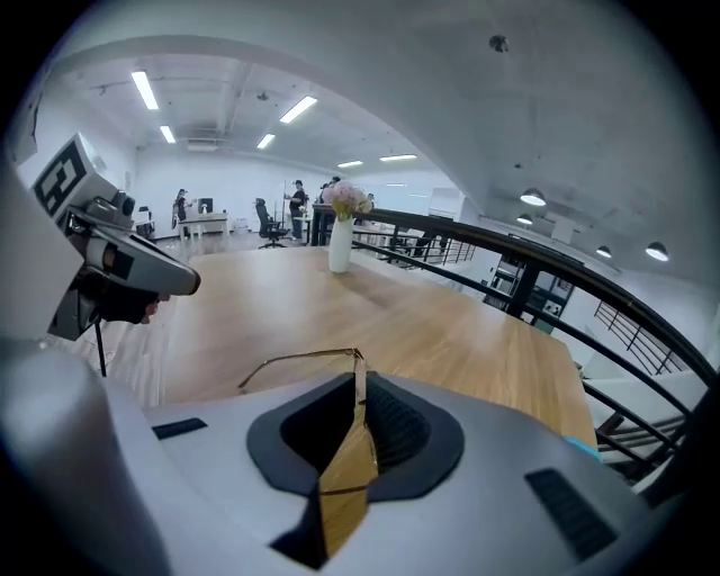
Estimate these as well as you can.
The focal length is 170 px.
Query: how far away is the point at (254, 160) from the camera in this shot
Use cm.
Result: Approximately 416.3 cm.
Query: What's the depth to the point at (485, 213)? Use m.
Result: 4.867 m or so.
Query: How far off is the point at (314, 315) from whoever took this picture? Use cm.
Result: Estimated at 33.1 cm.
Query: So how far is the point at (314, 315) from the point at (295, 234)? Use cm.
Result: Looks like 461.6 cm.
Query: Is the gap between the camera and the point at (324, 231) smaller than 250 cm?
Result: yes
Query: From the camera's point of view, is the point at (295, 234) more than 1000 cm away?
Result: no
